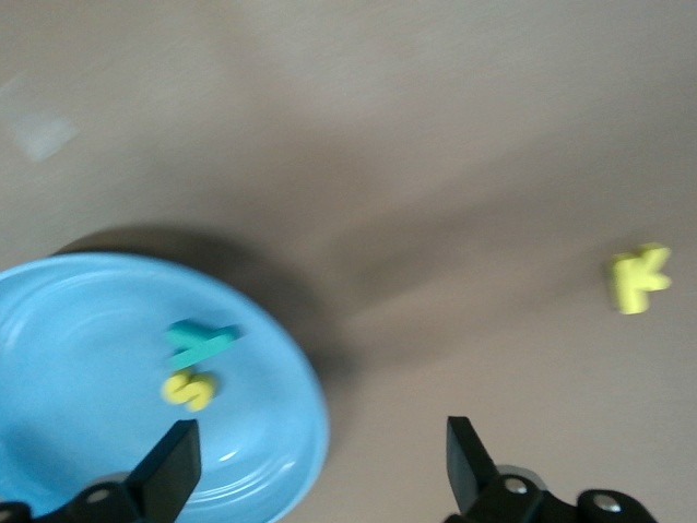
At what distance from the camera does the blue plate at x=77, y=327 appear, in cm? Number only. 21.5
Is the point at x=211, y=256 in front of the point at x=198, y=86, as seen from the camera? Yes or no? No.
Distance from camera: which is greater, the point at x=378, y=393 or the point at x=90, y=106? point at x=378, y=393
Give an estimate of the distance between the point at x=198, y=86 and the blue plate at x=77, y=327. (Unit: cm) Number only. 13.6
